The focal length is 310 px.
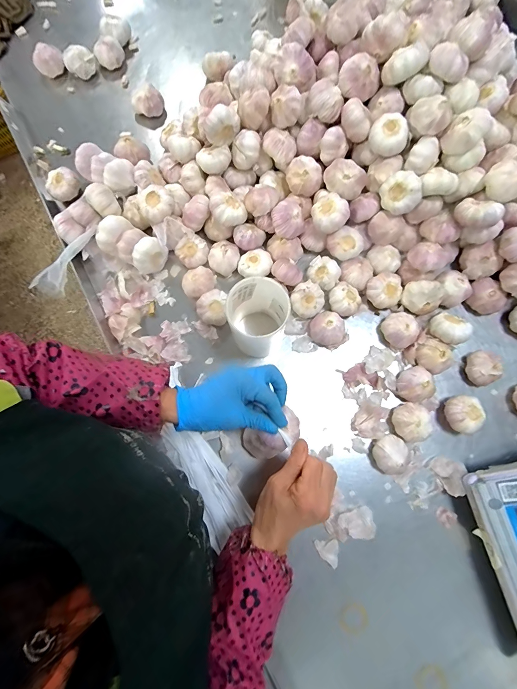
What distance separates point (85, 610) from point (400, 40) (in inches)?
29.28

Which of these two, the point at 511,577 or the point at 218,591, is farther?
the point at 511,577

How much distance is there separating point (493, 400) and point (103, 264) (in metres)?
0.734

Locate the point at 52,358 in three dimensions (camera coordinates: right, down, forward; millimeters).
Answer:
(-239, 16, 359)

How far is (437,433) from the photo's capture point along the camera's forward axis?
20.09 inches

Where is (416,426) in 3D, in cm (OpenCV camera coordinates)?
(24.0, 12.4, 47.3)

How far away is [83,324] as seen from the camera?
1.452 m

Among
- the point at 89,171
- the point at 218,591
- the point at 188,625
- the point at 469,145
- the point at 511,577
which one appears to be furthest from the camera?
the point at 89,171

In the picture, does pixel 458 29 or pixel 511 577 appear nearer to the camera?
pixel 511 577

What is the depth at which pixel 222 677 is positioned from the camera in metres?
0.320

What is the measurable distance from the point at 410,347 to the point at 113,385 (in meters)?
0.448

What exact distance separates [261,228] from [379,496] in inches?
19.17

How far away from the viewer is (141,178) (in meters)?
0.554

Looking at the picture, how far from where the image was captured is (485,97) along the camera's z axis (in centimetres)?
50.0

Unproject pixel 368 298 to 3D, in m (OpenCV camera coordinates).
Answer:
(0.190, -0.079, 0.535)

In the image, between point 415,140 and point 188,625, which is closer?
point 188,625

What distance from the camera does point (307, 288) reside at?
517mm

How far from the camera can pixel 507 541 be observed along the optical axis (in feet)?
1.392

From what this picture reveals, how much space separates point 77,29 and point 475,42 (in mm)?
844

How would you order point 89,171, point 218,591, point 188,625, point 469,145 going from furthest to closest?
point 89,171 → point 469,145 → point 218,591 → point 188,625

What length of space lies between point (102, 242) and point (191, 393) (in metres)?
0.342

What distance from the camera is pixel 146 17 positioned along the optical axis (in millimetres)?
702

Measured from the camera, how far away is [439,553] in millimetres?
485
